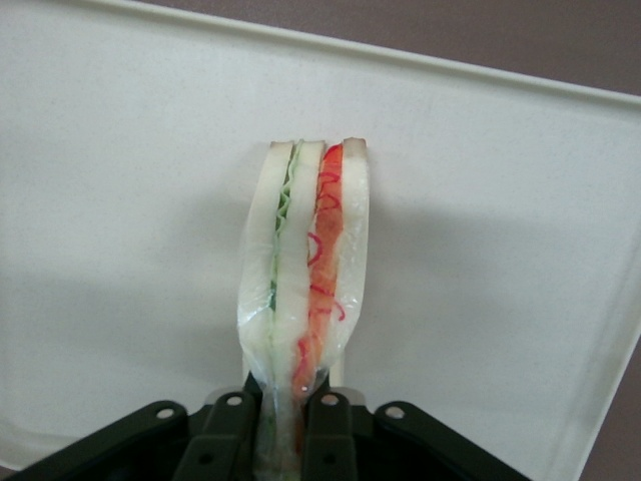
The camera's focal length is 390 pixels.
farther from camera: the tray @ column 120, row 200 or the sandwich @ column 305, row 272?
The tray.

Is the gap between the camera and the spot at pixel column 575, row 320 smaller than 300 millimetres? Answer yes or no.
Yes.

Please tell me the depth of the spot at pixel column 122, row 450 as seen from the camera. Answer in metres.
0.094 metres.

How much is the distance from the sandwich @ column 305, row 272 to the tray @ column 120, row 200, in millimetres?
125 millimetres.

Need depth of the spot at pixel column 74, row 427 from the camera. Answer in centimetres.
24.0 centimetres.

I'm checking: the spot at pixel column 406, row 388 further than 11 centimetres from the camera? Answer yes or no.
Yes.

